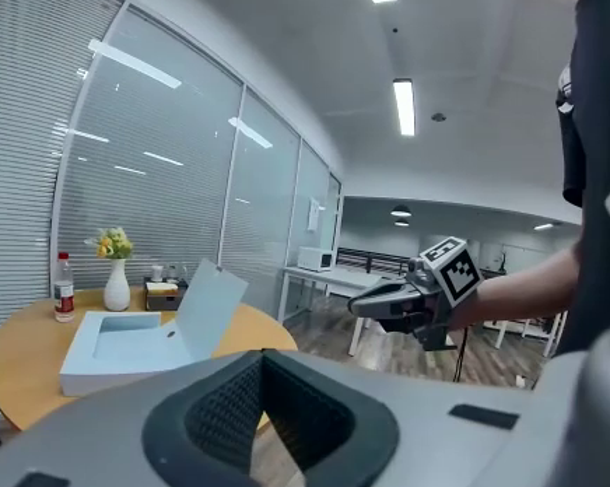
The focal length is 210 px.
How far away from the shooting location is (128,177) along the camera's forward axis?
830 mm

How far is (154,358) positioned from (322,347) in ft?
6.390

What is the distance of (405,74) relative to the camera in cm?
201.4

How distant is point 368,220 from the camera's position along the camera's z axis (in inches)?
192.41

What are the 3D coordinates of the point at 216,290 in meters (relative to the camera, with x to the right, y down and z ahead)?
(-0.226, 0.124, 0.504)

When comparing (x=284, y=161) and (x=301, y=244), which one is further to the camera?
(x=301, y=244)

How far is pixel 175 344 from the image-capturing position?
487mm

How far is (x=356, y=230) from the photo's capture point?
4.998m

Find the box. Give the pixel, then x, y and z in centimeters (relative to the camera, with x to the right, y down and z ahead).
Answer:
(121, 351), at (-45.9, 29.3, 37.8)

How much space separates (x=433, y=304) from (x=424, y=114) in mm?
3434

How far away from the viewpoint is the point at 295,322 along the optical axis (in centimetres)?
267.3

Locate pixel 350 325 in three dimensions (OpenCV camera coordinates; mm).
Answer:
(646, 1112, 2845)

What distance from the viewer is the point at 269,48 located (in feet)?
5.598

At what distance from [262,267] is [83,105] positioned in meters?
1.875

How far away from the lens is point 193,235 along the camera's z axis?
128.1 centimetres

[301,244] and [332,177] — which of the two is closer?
[301,244]

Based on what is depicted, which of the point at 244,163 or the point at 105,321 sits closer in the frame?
the point at 105,321
